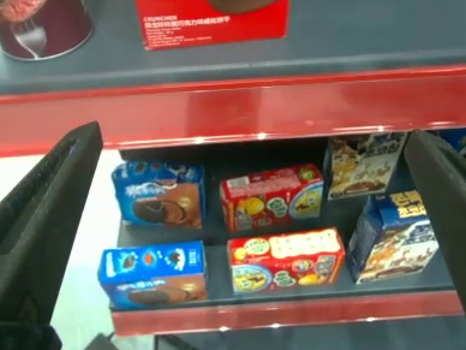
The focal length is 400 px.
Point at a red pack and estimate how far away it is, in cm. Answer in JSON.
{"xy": [268, 197], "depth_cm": 58.2}
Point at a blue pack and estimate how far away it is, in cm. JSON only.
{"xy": [159, 188], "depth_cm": 59.1}
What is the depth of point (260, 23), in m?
0.259
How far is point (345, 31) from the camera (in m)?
0.267
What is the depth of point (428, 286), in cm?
54.9
